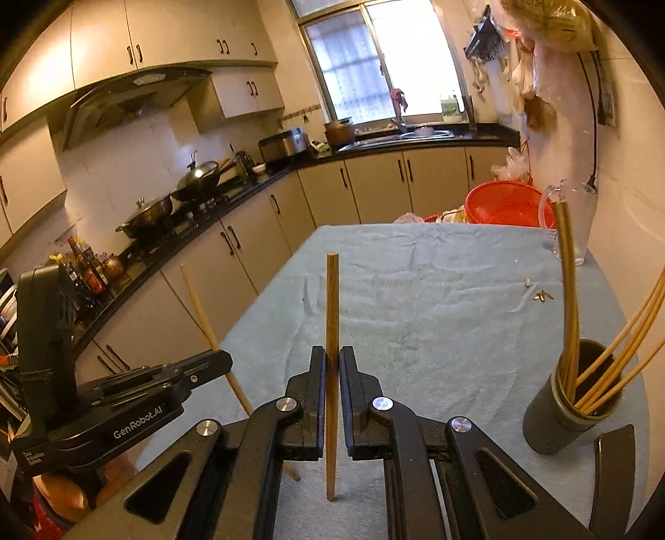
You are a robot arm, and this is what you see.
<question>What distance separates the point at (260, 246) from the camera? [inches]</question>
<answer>approx. 53.9in</answer>
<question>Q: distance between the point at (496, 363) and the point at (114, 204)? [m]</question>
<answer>approx. 1.672m</answer>
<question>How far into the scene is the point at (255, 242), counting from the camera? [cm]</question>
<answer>approx. 132.4cm</answer>
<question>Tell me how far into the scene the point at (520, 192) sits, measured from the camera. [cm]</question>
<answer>approx. 69.5cm</answer>
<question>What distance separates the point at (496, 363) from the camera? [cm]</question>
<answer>approx. 25.3cm</answer>
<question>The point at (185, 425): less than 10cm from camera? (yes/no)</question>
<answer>no</answer>
